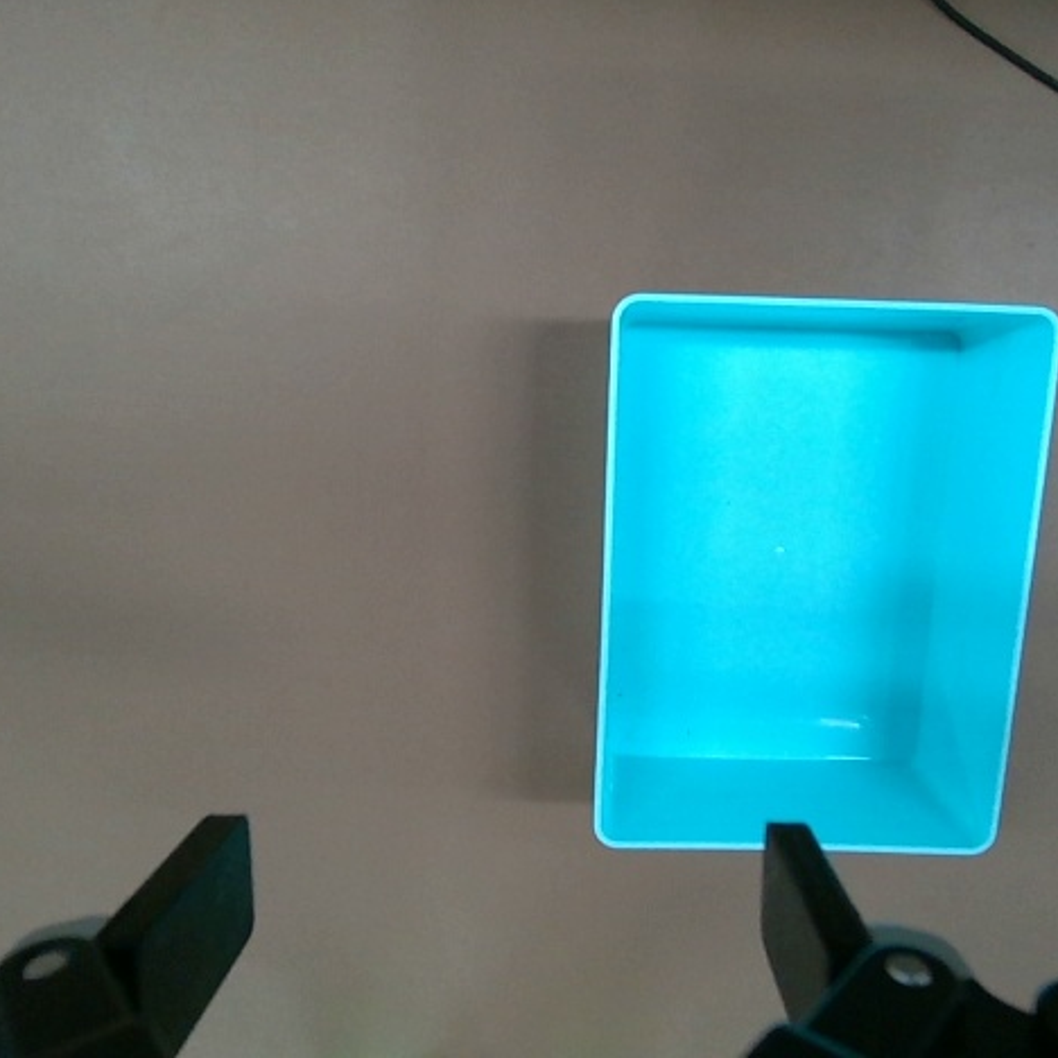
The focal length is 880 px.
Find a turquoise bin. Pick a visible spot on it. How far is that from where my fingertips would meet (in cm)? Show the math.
Where the fingertips would meet: pixel (514, 837), depth ≈ 16.4 cm
Turquoise bin: pixel (826, 464), depth ≈ 57.2 cm
Forward = object depth − fingertip depth = 57.2 − 16.4 = 40.8 cm
Right of the fingertips ≈ 17.7 cm
Down from the fingertips ≈ -9.5 cm
Total distance = √(forward² + right² + down²) = √(40.8² + 17.7² + (-9.5)²) = 45.5 cm
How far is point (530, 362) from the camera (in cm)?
55.9
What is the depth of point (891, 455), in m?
0.571
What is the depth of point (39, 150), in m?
0.533
